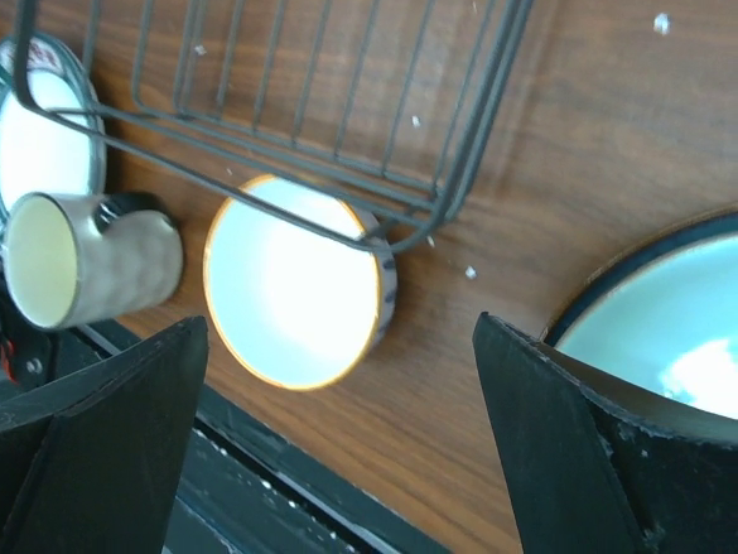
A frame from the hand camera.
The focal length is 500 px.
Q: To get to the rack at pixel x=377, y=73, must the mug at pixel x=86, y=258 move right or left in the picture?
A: right
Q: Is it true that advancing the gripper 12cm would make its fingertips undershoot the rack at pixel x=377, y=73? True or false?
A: true
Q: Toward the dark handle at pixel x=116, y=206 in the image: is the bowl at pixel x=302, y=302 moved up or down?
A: up
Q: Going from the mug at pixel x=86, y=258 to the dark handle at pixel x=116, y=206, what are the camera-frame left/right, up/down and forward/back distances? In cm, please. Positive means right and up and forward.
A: (1.9, 3.1, -0.1)
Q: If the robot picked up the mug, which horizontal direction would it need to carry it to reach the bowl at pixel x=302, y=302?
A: right
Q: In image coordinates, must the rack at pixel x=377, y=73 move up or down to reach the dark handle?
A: down
